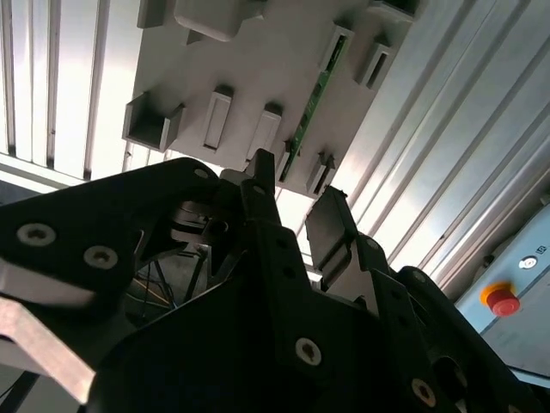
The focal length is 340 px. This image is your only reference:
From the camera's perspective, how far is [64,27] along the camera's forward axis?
292mm

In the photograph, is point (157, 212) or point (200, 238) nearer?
point (157, 212)

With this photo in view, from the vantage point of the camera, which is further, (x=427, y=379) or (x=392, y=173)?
(x=392, y=173)

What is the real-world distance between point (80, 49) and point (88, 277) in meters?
0.312

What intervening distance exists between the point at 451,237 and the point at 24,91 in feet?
1.550

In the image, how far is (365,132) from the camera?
12.88 inches

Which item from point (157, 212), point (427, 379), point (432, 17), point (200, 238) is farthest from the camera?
point (432, 17)

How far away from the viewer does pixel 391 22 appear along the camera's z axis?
0.272 m

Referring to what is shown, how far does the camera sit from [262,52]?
288 mm

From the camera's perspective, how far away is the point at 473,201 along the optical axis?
361mm

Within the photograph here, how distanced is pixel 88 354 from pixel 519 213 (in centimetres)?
42.9

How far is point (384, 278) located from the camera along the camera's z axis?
101mm

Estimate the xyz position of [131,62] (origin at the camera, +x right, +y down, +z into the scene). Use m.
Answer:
(-0.128, -0.127, 0.304)

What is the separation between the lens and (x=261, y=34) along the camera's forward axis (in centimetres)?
28.1

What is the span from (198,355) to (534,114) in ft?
1.224

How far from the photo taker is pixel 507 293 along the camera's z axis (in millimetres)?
358

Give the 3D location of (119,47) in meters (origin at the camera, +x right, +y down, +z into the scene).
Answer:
(-0.136, -0.138, 0.298)

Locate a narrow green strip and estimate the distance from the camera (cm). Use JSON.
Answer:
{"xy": [308, 113], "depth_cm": 29.9}
